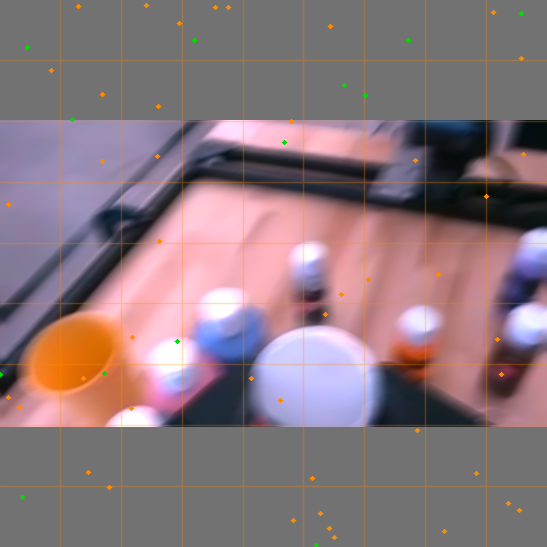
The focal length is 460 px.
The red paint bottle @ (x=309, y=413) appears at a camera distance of 3.6 in.
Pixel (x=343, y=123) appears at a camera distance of 97.5 in.
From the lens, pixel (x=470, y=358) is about 17.5 in away.
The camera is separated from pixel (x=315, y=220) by 24.3 in.
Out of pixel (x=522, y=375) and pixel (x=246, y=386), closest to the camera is pixel (x=246, y=386).
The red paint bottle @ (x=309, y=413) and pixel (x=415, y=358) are 12.1 in apart.
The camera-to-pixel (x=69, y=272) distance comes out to 74.9 in.
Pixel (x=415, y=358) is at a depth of 14.8 in.
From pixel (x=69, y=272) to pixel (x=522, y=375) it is 73.1 in.
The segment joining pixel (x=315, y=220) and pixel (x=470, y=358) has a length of 10.6 in.
